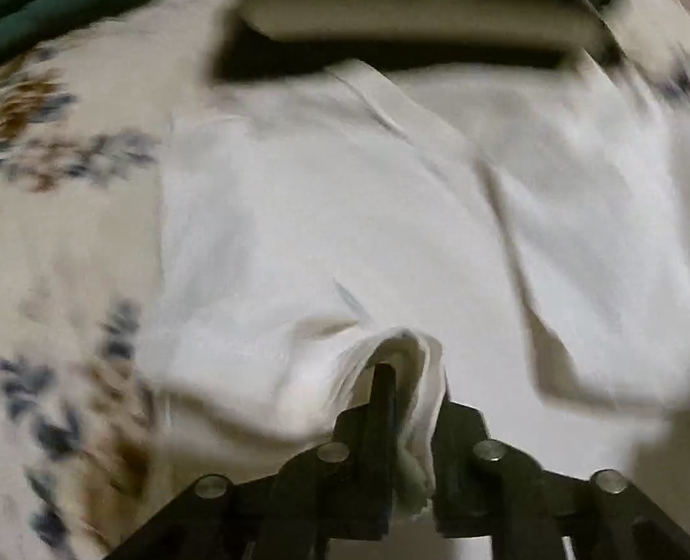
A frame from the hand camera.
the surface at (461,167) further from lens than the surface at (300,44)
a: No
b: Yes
a
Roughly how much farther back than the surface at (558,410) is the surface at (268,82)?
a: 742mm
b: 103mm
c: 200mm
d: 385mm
b
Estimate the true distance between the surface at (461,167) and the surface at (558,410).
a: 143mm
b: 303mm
a
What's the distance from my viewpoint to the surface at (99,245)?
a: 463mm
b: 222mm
b
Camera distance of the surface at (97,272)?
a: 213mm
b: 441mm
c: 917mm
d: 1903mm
a
